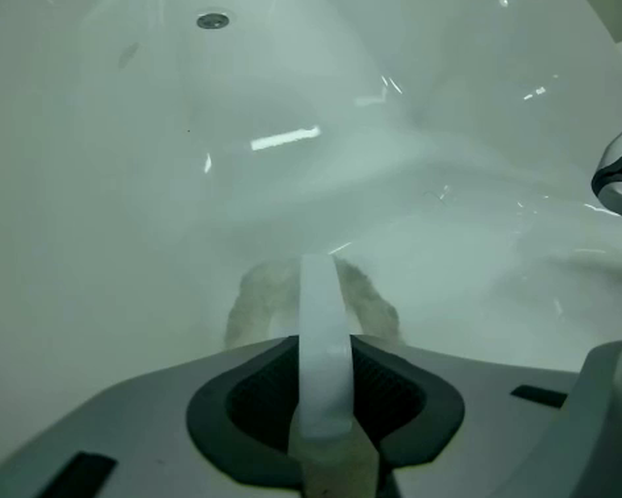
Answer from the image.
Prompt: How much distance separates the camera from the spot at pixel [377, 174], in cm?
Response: 33.0

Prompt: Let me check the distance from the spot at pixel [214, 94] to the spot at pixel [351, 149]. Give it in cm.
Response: 23.8

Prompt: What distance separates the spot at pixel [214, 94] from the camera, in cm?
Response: 23.5

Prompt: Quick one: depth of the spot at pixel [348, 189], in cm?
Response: 30.7

